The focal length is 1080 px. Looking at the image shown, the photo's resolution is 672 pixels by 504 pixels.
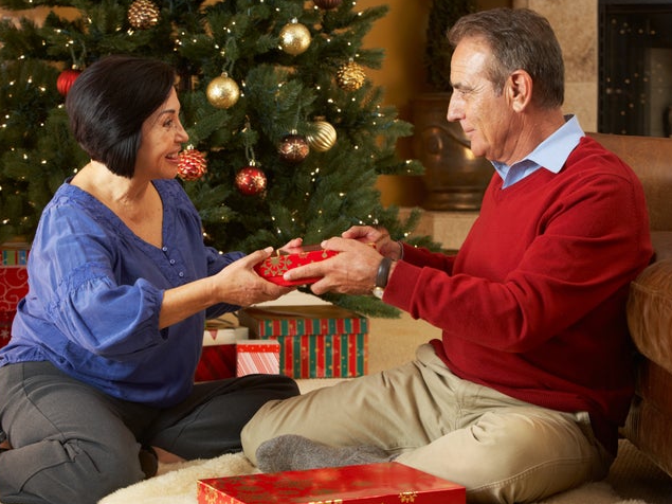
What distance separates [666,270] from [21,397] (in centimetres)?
116

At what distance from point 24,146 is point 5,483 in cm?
152

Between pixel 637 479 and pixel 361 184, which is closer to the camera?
pixel 637 479

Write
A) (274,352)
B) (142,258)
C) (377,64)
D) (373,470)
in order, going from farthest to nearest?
1. (377,64)
2. (274,352)
3. (142,258)
4. (373,470)

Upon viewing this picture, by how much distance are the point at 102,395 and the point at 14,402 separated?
16 cm

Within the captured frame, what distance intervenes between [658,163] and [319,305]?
1375mm

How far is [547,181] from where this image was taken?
1.81 metres

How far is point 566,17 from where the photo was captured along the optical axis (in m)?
5.24

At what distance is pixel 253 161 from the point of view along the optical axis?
3167mm

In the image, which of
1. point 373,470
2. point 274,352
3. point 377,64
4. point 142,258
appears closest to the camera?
point 373,470

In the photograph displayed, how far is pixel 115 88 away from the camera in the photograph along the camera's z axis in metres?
1.97

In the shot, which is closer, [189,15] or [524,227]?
[524,227]

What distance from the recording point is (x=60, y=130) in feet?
10.2

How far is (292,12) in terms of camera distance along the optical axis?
3.20 metres

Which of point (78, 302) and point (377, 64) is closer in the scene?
point (78, 302)

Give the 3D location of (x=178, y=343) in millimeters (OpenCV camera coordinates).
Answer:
(-305, 177, 2080)

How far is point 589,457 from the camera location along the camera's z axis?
1.79 m

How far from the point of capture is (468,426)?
183 centimetres

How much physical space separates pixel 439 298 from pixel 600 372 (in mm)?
324

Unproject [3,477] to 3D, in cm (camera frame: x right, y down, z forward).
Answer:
(-61, 41, 196)

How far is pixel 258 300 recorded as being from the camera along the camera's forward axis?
193cm

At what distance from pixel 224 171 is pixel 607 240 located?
178cm

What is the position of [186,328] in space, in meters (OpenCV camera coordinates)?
(-0.29, 0.15, 2.10)
